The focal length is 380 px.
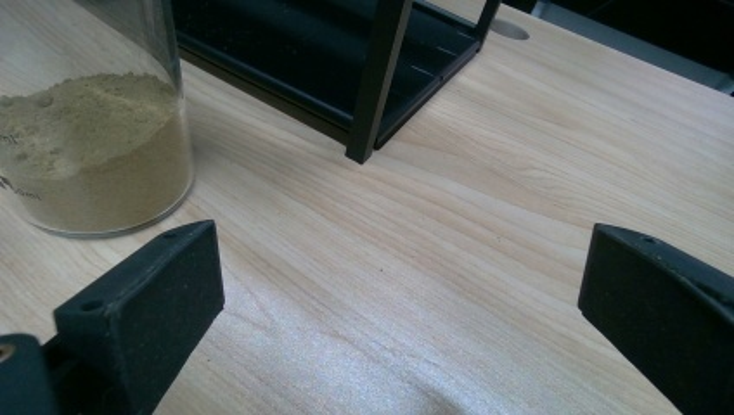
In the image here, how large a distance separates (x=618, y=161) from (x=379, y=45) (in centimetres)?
11.0

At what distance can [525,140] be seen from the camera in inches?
5.37

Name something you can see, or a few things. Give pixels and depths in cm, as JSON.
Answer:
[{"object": "table", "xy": [483, 173], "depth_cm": 11.7}]

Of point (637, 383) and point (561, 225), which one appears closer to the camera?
point (637, 383)

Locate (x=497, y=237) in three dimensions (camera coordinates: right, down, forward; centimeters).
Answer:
(3.4, 0.8, 9.9)

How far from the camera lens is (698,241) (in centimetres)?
11.7

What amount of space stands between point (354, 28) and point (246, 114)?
7.1 cm

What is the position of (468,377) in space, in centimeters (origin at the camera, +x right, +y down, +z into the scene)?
(1.9, 3.2, 7.1)

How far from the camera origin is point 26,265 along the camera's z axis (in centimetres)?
6.8

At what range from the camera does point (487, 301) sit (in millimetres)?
84

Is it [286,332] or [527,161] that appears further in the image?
[527,161]

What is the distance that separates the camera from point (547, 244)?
101mm

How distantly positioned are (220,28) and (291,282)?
102 mm

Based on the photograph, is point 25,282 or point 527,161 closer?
point 25,282

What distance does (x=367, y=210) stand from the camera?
0.095 metres

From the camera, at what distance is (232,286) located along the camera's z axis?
0.241 ft

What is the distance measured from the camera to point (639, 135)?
0.527 feet

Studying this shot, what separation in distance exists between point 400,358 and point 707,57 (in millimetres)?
1380
